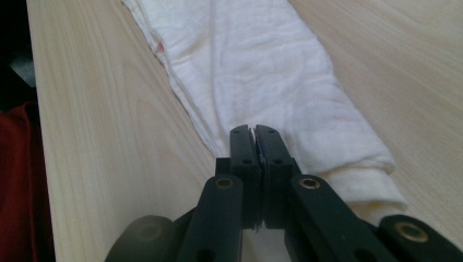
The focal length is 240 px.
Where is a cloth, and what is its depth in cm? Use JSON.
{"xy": [238, 50], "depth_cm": 14.1}
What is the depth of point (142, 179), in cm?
12.7
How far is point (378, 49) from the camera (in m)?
0.130
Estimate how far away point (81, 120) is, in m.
0.158
